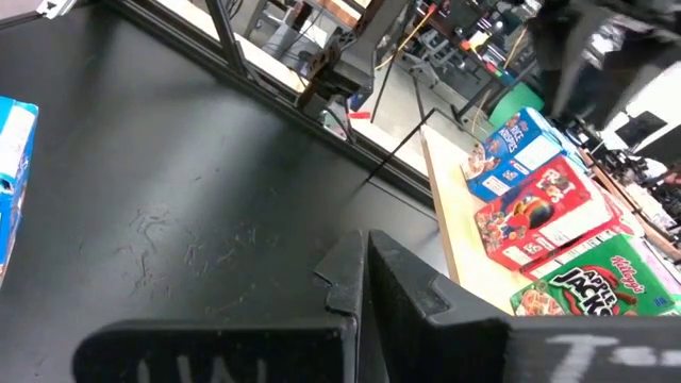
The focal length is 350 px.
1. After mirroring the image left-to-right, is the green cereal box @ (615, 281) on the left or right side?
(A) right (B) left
(B) left
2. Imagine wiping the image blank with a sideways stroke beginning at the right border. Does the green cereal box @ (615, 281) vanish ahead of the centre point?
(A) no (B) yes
(B) yes
